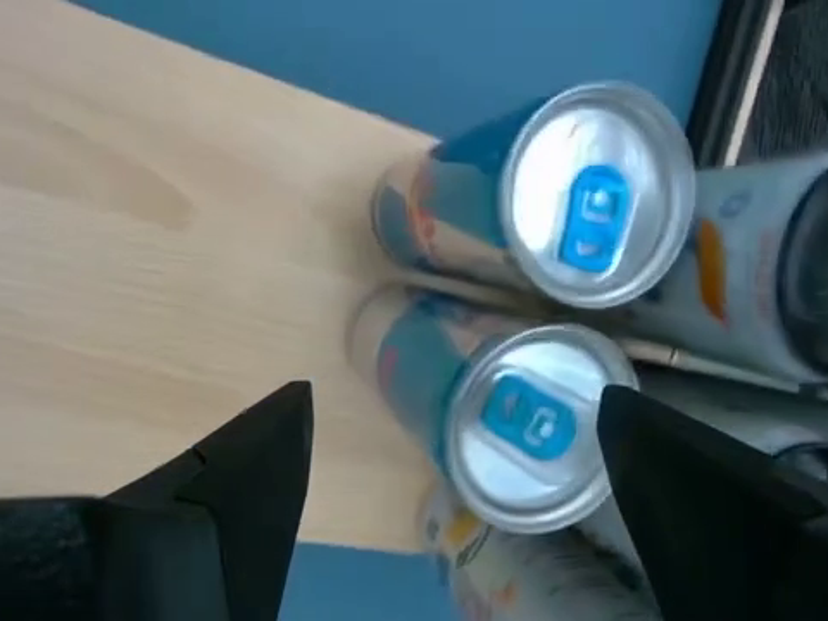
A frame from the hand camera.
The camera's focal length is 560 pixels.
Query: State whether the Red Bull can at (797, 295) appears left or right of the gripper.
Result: right
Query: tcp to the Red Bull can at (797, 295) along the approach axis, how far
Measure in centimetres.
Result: 2.6
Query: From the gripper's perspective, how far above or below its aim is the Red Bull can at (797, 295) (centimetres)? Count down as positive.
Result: -1.4
